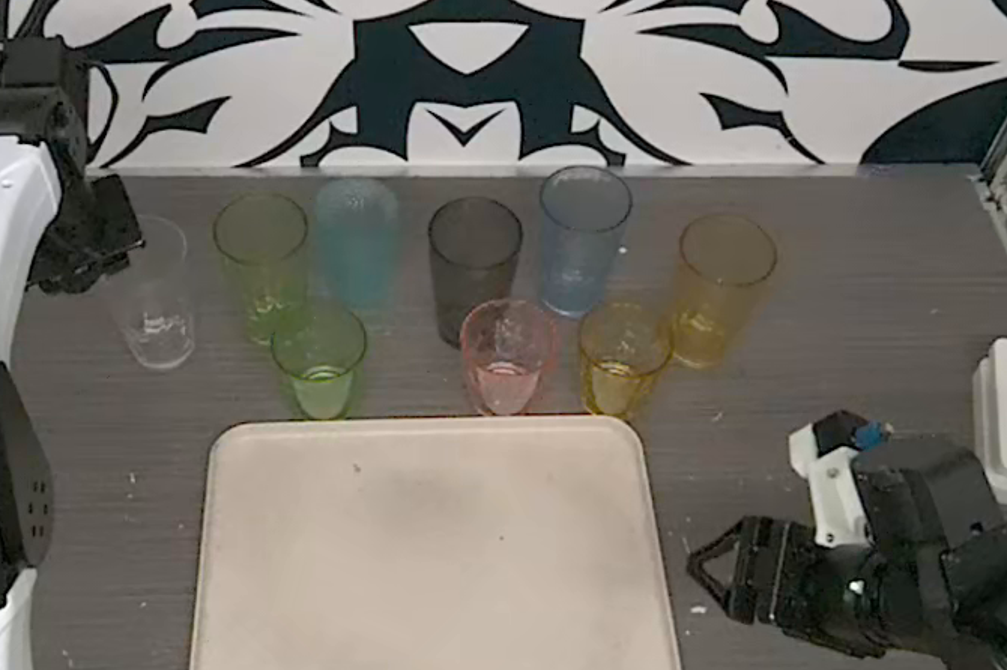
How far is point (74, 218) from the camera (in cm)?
82.1
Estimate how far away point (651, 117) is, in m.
1.246
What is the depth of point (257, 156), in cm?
127.0
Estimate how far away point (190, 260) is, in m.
0.992
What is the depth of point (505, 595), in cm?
94.6
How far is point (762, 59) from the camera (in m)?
1.204
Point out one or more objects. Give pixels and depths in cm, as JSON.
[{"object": "dark grey plastic cup", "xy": [474, 242], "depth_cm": 101.5}, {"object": "tall green plastic cup", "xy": [263, 239], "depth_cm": 100.1}, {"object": "beige plastic tray", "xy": [429, 570], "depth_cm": 94.1}, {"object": "tall yellow plastic cup", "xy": [723, 257], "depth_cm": 99.1}, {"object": "teal plastic cup", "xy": [356, 221], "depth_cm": 110.3}, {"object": "short yellow plastic cup", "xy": [622, 346], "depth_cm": 104.6}]
